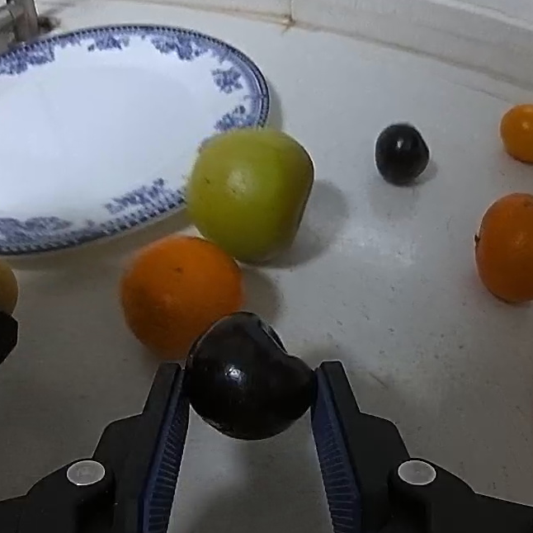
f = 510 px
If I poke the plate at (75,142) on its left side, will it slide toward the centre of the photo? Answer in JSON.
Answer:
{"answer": "yes"}
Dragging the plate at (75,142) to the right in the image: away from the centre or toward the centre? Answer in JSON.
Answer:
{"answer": "toward the centre"}
